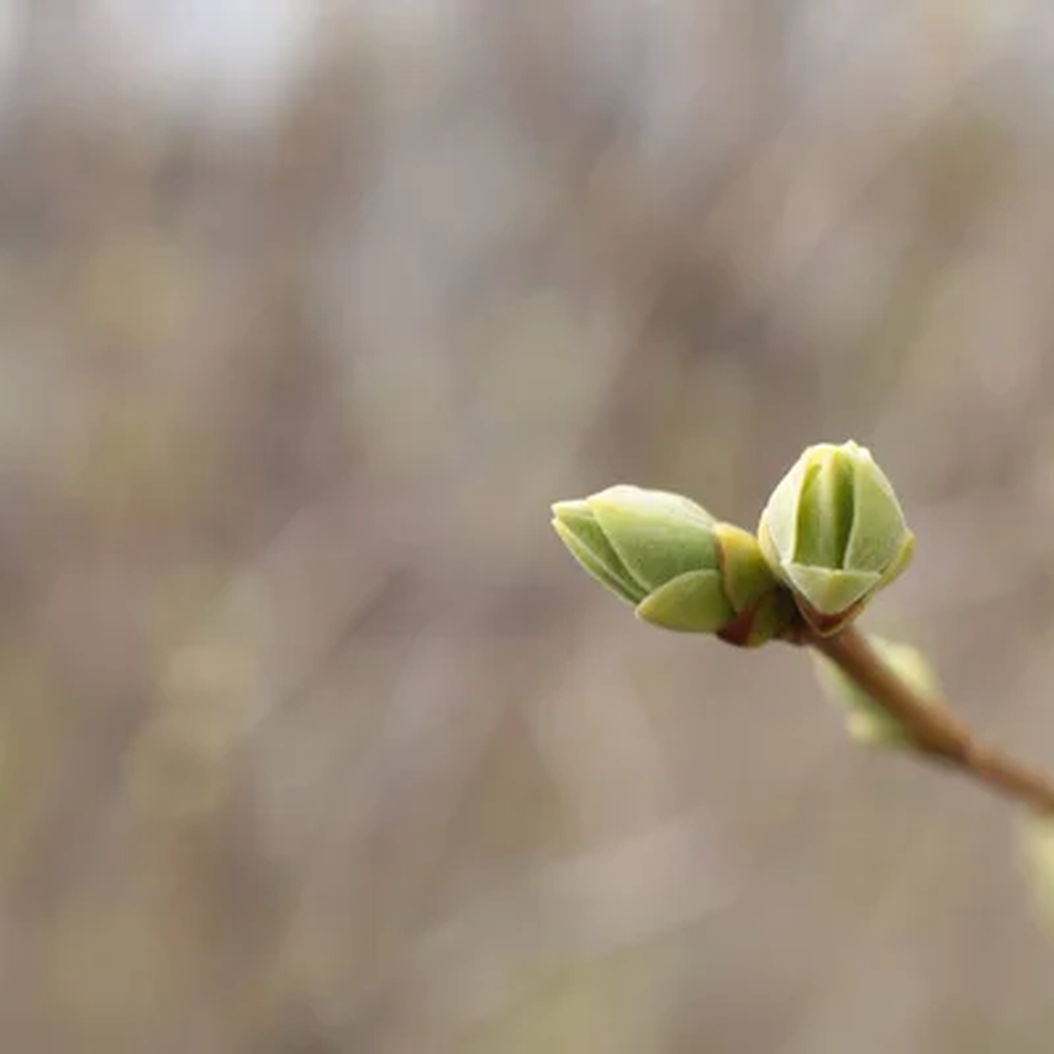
How long is the green bud at pixel [675, 562] in actual size? In mm, please. Roughly is fine. Format: JSON
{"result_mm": 14}
Before I go further, how long is the pair of buds at pixel [739, 567]? In mm, please. Roughly is fine. Format: JSON
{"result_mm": 17}
In the real world, how wide is the green bud at pixel [675, 562]? In mm, please. Roughly is fine. Format: JSON
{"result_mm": 7}
